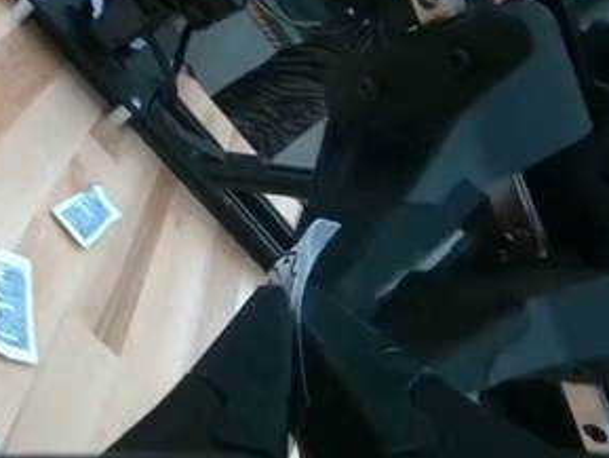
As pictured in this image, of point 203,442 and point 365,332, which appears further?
point 365,332

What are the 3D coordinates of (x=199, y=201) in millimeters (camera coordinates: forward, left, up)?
(577, 91, 24)

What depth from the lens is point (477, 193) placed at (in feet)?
0.460

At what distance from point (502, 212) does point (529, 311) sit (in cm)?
3.1

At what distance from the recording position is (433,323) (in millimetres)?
144

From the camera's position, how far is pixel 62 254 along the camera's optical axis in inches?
15.32

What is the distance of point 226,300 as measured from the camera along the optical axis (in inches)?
20.92

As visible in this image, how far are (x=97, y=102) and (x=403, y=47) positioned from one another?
41.3 centimetres

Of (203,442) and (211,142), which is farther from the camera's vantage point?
(211,142)

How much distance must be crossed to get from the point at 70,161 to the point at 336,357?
1.312 ft

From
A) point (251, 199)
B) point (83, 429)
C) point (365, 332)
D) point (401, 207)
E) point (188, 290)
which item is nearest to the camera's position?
point (365, 332)

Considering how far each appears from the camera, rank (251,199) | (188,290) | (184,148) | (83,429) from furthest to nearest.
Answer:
(251,199), (184,148), (188,290), (83,429)

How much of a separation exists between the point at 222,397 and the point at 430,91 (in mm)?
97

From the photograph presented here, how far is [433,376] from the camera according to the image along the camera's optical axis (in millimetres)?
76

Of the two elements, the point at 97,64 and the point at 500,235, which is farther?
the point at 97,64

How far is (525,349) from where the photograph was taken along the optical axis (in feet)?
0.481

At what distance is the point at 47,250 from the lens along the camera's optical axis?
0.379m

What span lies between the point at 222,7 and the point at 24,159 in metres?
0.186

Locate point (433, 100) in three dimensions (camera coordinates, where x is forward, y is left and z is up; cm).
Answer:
(14.6, -2.7, 2.7)

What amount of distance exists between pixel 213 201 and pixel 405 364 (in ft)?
1.671

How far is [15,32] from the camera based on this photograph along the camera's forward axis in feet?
1.526

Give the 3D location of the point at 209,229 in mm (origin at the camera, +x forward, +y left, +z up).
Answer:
(568, 80, 0)

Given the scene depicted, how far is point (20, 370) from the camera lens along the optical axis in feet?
1.044
